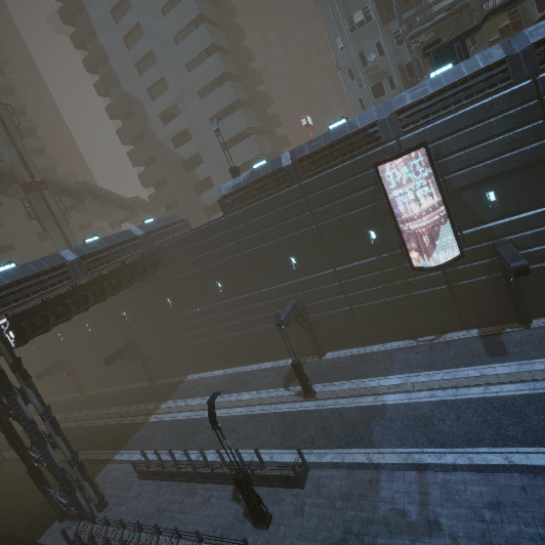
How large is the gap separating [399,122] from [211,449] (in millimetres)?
21246

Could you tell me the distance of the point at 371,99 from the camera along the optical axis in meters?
29.4

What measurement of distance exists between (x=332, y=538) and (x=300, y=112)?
213 feet

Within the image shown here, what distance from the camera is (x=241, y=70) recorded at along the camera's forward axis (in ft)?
122

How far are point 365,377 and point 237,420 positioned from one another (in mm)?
8426

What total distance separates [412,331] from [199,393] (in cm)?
1670

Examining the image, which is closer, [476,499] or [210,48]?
[476,499]

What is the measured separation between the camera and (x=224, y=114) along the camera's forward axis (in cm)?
3532

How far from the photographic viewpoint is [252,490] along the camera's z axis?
13.3 m

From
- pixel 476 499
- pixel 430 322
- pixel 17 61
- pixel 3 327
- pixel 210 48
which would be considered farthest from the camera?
pixel 17 61

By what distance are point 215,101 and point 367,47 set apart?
1581 centimetres

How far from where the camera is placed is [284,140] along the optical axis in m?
43.3

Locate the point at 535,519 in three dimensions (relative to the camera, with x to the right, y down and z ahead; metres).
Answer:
(7.82, 7.37, 10.49)

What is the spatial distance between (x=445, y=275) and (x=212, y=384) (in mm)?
18972

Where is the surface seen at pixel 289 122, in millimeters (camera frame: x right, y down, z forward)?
(3090, -28481, 61227)

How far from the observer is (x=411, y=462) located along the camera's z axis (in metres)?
13.8

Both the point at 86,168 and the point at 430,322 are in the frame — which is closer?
the point at 430,322

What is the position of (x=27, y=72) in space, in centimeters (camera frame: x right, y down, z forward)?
(-5497, -4484, 6908)

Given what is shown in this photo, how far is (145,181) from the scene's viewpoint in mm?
41621

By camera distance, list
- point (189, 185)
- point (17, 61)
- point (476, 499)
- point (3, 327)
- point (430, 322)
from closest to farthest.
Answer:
1. point (476, 499)
2. point (3, 327)
3. point (430, 322)
4. point (189, 185)
5. point (17, 61)

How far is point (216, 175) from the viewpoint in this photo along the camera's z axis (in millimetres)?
37991

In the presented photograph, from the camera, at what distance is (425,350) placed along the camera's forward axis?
20.0 m

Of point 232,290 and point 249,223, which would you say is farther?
point 232,290
